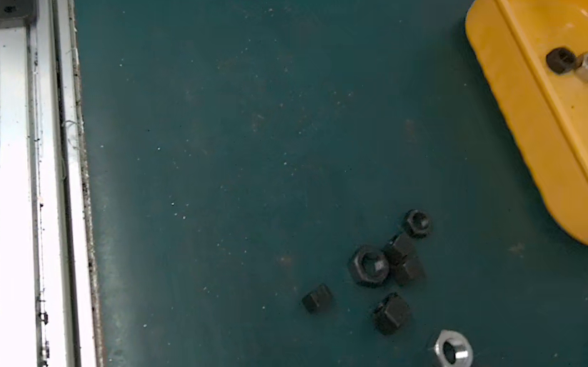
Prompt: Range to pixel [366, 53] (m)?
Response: Around 0.448 meters

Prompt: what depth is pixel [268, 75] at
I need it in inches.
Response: Around 16.2 inches

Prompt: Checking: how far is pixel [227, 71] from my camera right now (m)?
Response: Around 0.400 meters

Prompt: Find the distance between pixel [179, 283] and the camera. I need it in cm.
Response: Around 32.9 centimeters

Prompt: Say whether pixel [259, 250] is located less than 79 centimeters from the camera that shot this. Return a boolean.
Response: True

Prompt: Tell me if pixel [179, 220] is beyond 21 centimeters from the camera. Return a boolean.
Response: True

